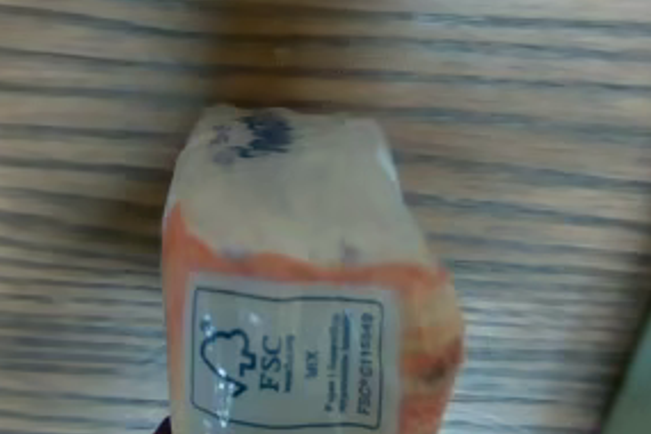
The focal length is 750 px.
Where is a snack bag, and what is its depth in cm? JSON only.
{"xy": [314, 327], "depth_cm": 6.2}
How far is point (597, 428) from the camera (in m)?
0.119
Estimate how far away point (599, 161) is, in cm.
10.7
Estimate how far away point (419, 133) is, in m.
0.107
